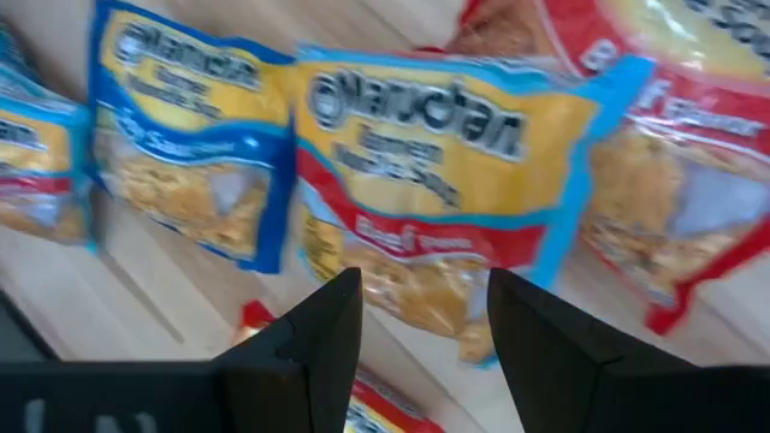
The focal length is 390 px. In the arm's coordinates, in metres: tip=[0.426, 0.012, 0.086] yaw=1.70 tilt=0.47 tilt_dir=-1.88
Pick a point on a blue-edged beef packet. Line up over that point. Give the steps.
Blue-edged beef packet: at (420, 168)
Going straight down, the gripper lands at: (452, 260)
Gap right in the picture: about -0.012 m
Gap up in the picture: about 0.031 m
Picture right, in the arm's axes = (cos(yaw), sin(yaw)) = (cos(1.70), sin(1.70)) = (-0.129, 0.992)
Picture up, in the arm's axes = (-sin(yaw), cos(yaw)) = (-0.992, -0.129)
Move = gap right * picture right + gap up * picture up = -0.012 * (-0.129, 0.992) + 0.031 * (-0.992, -0.129) = (-0.029, -0.016) m
New position = tip + move = (0.426, 0.012) + (-0.029, -0.016) = (0.397, -0.004) m
Length of the move = sqrt((-0.029)^2 + (-0.016)^2) = 0.033 m
Lined up already (within 0.02 m)? 0.033 >= 0.02, so no
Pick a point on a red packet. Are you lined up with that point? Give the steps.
Red packet: at (674, 156)
Going straight down, the gripper lands at: (452, 260)
Gap right in the picture: about 0.061 m
Gap up in the picture: about 0.036 m
Picture right, in the arm's axes = (cos(yaw), sin(yaw)) = (cos(1.70), sin(1.70)) = (-0.129, 0.992)
Picture up, in the arm's axes = (-sin(yaw), cos(yaw)) = (-0.992, -0.129)
Move = gap right * picture right + gap up * picture up = 0.061 * (-0.129, 0.992) + 0.036 * (-0.992, -0.129) = (-0.044, 0.056) m
New position = tip + move = (0.426, 0.012) + (-0.044, 0.056) = (0.382, 0.068) m
Length of the move = sqrt((-0.044)^2 + 0.056^2) = 0.071 m
Lined up (within 0.02 m)? 0.071 >= 0.02, so no
